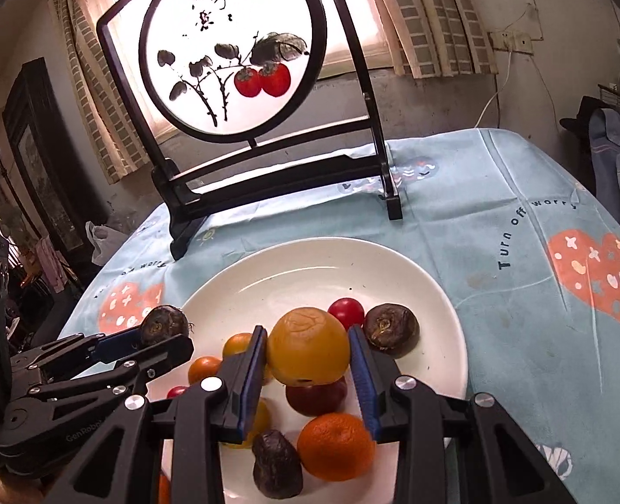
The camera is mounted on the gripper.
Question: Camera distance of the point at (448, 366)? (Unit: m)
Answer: approx. 0.143 m

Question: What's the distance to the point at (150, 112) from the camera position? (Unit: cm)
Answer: approx. 92.4 cm

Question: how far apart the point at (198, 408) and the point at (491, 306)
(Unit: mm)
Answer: approx. 208 mm

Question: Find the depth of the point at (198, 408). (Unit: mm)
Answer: approx. 62 mm

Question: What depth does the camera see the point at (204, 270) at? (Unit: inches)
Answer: approx. 13.3 in

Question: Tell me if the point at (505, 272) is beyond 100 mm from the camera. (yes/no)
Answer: yes

